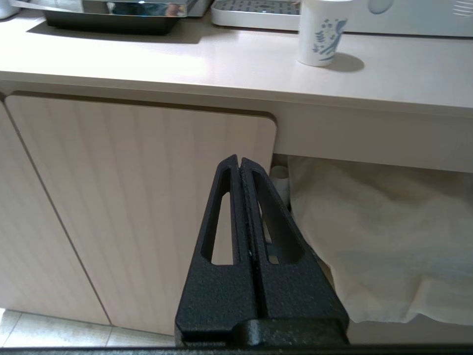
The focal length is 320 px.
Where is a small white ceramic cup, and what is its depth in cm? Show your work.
Location: (326, 40)
Opposite edges: (299, 31), (342, 33)
Span in pixels = √((342 - 299)² + (33 - 31)²) = 43 px
Physical span ≈ 5.6 cm
Depth = focal length · physical span / span in pixels = 320 · 5.6 / 43 = 41.7 cm
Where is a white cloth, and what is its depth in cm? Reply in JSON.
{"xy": [414, 230], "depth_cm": 68.8}
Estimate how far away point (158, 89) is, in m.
0.43
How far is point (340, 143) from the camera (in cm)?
45.6
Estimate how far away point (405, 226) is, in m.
0.69
